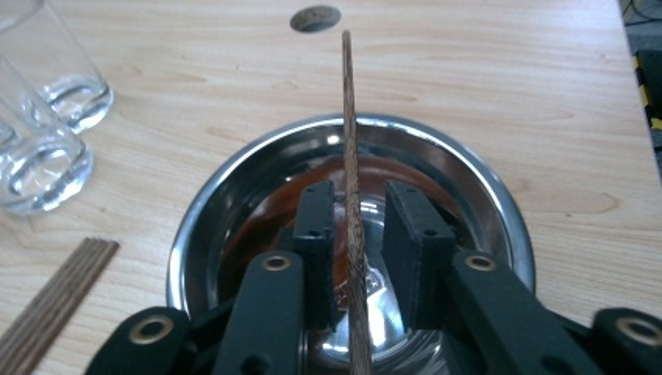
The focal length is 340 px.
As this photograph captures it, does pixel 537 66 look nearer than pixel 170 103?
Yes

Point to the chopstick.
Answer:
(348, 133)

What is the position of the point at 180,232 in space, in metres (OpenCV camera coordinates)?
(-0.062, 0.019, 0.140)

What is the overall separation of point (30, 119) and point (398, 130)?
0.212m

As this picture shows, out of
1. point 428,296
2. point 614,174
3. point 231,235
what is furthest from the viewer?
point 614,174

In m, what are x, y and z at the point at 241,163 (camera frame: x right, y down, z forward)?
(-0.042, -0.011, 0.160)

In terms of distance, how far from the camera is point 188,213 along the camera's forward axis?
0.478ft

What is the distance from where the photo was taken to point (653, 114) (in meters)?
0.923

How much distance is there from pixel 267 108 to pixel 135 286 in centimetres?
14.8

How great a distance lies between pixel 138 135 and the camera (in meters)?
0.260

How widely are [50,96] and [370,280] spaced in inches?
10.65

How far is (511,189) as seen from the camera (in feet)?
0.618

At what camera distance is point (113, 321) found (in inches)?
6.90

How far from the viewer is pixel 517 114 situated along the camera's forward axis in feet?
0.721

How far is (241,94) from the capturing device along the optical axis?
0.889ft

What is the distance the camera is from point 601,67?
0.234 meters

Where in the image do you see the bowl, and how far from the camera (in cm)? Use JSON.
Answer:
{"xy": [484, 178], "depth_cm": 13.6}

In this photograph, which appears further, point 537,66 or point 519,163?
point 537,66

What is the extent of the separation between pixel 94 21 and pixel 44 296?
13.50 inches
